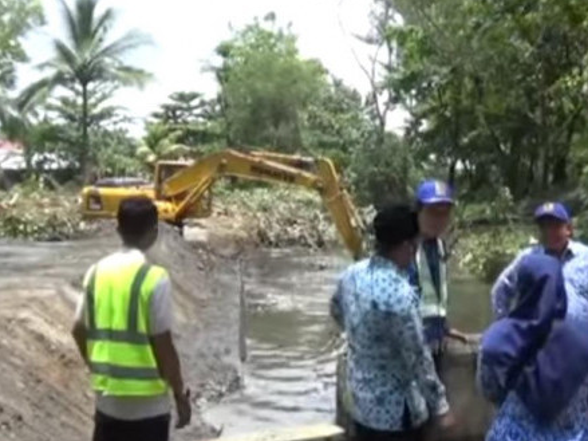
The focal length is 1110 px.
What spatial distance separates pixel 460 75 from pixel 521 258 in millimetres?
30408

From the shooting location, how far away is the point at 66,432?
10185mm

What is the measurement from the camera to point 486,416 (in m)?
6.28

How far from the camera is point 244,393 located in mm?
13827

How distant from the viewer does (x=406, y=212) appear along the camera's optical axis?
4.32 meters

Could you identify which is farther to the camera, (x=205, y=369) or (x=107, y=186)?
(x=107, y=186)

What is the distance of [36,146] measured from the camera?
163 feet

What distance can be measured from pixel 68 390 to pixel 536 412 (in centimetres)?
858

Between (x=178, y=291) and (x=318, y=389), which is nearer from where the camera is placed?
(x=318, y=389)

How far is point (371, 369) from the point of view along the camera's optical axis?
14.2 feet

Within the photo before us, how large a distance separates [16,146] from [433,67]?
28.7m

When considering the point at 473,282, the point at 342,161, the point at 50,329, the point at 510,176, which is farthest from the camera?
the point at 342,161

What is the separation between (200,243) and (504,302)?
22560 millimetres

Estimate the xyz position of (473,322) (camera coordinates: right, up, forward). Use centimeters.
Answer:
(308, -175, 1891)

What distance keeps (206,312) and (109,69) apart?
29674mm

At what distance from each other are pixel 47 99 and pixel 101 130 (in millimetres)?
2766

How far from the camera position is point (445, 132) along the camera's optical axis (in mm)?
38989

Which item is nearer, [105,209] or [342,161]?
[105,209]

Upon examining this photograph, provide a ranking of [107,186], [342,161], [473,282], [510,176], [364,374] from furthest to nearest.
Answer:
[342,161], [510,176], [107,186], [473,282], [364,374]

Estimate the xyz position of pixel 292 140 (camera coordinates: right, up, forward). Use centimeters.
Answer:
(-6, 369, 5075)

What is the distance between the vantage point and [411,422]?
432 cm

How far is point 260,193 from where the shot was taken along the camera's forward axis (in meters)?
40.4

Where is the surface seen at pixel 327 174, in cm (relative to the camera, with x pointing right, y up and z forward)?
(66, 90, 2179)
